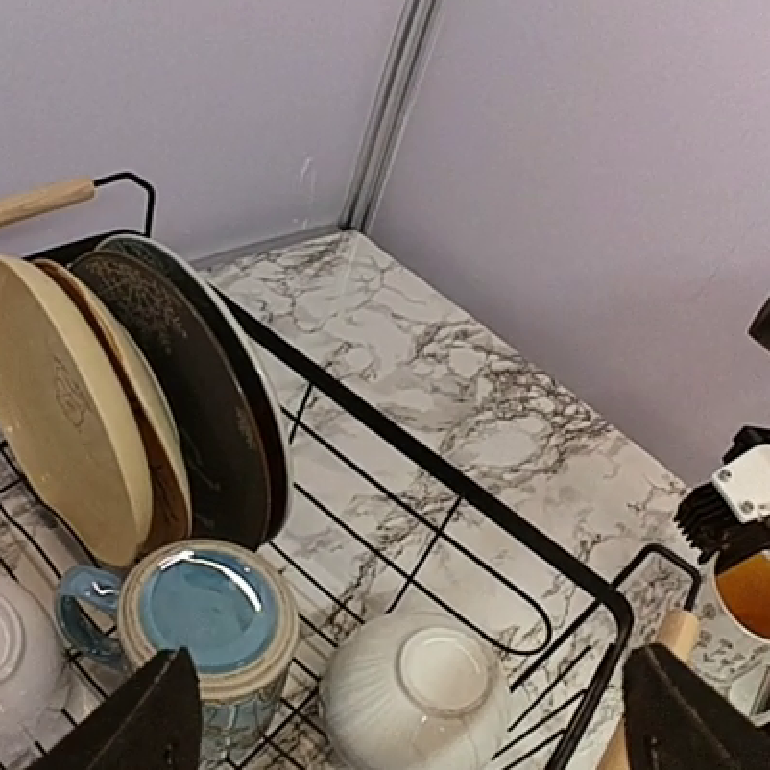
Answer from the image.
If a hand at the photo's centre retreats from the mug located at (759, 603), does it go left or right?
left
In photo terms, if a rope tied to the pale yellow plate located at (68, 421) is pulled leftwards, does the pale yellow plate located at (68, 421) move away from the centre or toward the centre?
away from the centre
